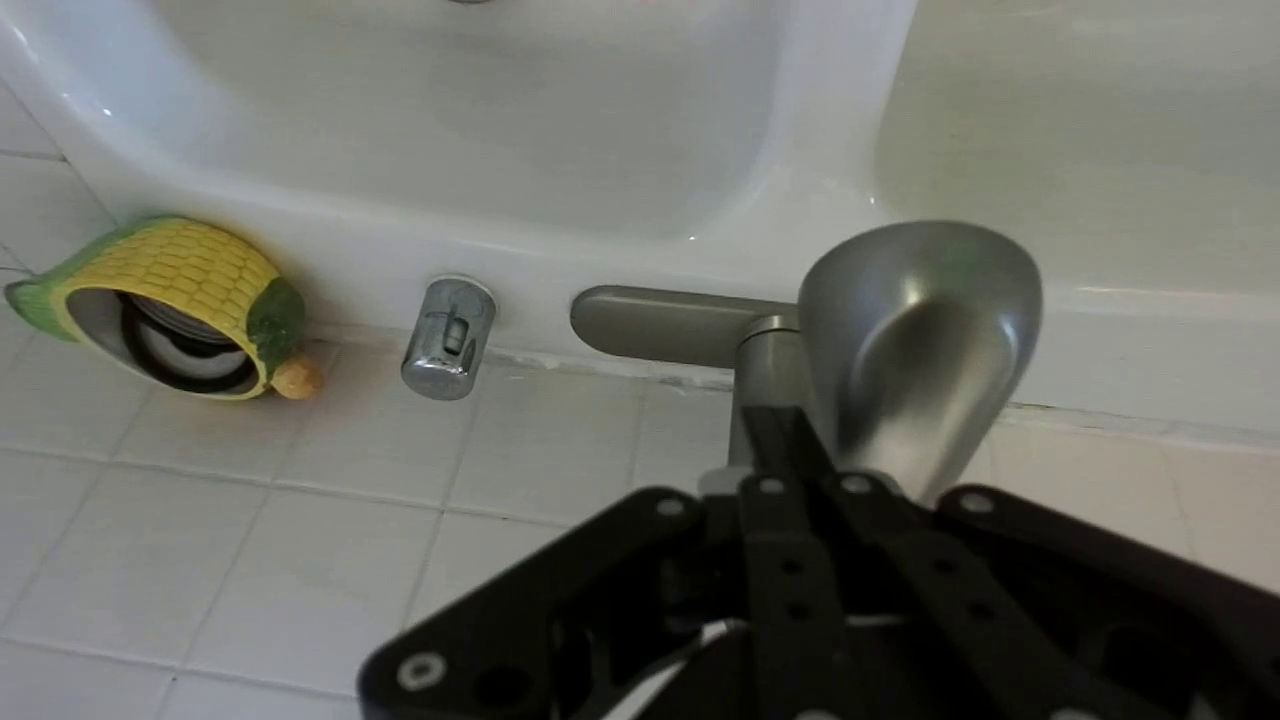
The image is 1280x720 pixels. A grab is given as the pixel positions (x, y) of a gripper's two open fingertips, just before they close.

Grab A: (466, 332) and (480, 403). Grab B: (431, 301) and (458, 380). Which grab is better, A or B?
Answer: B

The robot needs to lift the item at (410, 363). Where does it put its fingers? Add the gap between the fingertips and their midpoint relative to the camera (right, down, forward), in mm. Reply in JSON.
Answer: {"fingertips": [[396, 325], [499, 360]], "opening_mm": 64, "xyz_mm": [-118, -13, 444]}

